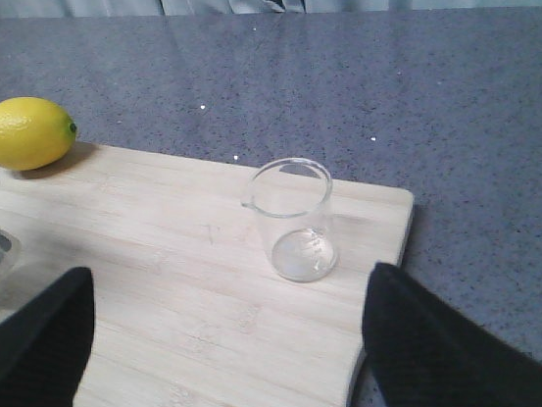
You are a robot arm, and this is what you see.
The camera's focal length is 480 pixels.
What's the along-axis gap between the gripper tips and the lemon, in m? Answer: 0.294
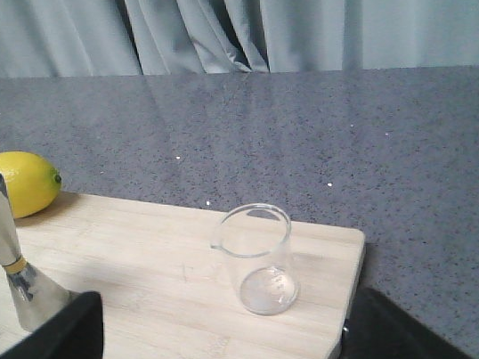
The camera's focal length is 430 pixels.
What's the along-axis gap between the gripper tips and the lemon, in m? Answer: 0.292
